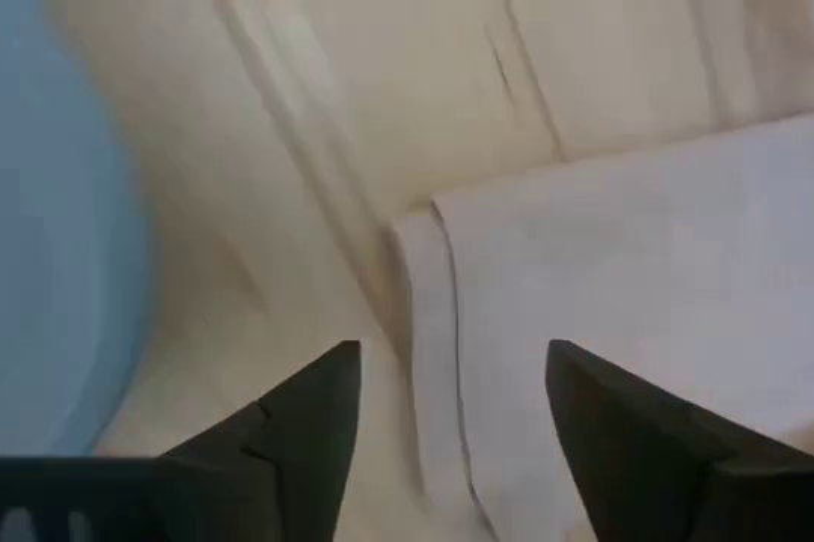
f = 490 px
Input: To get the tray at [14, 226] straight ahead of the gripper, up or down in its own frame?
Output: It's up in the gripper's frame.
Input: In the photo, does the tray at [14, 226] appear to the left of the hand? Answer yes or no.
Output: Yes.
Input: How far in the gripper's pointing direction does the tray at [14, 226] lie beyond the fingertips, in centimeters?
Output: It's 0.6 cm.
